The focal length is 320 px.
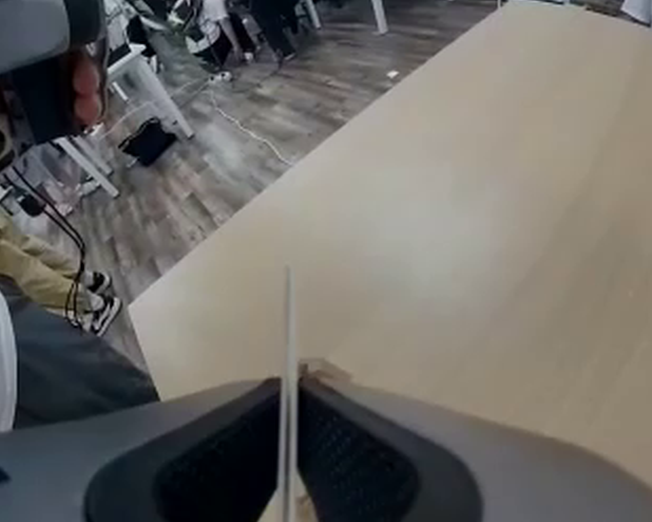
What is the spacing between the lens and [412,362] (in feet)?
0.88

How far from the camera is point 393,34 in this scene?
2.23 metres

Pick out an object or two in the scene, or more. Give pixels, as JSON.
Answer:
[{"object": "holder", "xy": [283, 413]}]

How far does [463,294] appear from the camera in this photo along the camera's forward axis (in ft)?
0.94

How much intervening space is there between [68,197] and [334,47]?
8.889 ft

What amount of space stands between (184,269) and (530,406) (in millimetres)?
397

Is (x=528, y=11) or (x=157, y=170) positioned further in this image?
(x=157, y=170)

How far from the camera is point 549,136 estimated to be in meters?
0.35

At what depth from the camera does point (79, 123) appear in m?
0.13

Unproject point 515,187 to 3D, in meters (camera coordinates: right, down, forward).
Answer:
(0.216, -0.079, 0.330)

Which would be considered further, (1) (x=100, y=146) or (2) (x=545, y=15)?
(1) (x=100, y=146)

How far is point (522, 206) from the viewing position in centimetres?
31.6

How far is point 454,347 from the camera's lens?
0.27 m

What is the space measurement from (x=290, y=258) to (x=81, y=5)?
0.30 m

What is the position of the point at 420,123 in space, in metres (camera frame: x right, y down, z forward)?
(0.139, -0.192, 0.422)

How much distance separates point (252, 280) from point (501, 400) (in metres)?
0.27

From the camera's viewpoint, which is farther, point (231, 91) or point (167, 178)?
point (231, 91)

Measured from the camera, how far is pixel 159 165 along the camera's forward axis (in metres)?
2.12
